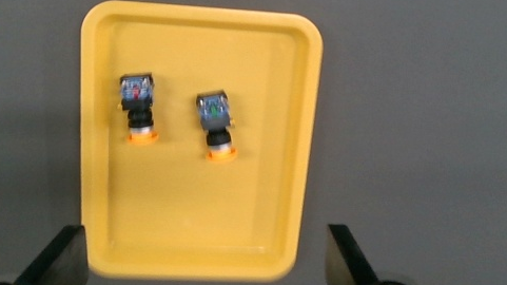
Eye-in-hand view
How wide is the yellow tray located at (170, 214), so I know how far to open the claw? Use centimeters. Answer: 27 centimeters
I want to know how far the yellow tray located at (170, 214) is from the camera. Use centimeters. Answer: 52 centimeters
